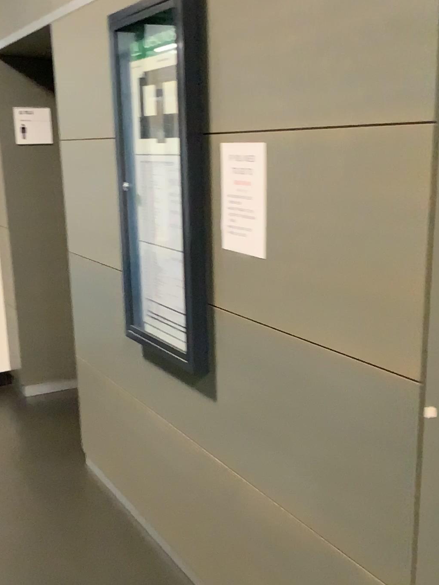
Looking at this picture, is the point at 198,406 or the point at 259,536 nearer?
the point at 259,536

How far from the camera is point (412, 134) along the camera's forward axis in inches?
53.0

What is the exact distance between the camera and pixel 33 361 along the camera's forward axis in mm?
4435

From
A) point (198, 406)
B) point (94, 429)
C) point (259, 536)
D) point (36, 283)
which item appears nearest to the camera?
point (259, 536)

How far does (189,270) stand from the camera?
2118 mm

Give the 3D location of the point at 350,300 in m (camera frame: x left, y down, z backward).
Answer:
(-0.29, 0.02, -1.56)

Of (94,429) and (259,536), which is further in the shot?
(94,429)

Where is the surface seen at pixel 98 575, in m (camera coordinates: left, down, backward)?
(0.45, 1.05, -2.54)

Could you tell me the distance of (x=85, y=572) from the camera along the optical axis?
8.40 ft

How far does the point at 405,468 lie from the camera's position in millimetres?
1477

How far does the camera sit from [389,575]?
1571 mm

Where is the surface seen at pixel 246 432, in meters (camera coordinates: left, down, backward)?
(-0.08, 0.41, -2.03)

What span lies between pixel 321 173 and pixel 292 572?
109cm

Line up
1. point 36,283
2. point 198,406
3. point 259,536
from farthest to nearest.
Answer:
point 36,283 > point 198,406 > point 259,536

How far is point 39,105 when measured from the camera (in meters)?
3.89

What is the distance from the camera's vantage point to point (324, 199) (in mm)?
1587

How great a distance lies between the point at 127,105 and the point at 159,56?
0.32 m

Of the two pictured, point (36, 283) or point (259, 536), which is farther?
point (36, 283)

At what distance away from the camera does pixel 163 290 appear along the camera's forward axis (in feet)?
7.83

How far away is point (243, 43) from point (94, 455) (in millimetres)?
2120

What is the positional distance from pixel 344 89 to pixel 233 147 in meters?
0.45

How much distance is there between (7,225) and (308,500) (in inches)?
116

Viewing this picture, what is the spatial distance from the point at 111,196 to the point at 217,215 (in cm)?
79
